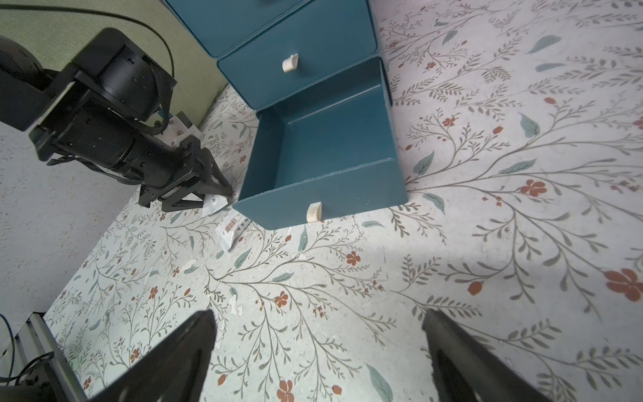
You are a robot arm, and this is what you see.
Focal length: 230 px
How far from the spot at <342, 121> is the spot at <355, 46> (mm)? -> Approximately 103 mm.
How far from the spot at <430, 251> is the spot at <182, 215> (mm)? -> Approximately 435 mm.
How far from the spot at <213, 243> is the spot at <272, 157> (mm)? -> Approximately 154 mm.
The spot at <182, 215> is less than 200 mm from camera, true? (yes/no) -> No.
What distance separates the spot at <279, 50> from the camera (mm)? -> Approximately 260 mm.
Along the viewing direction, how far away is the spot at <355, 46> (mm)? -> Approximately 252 mm.
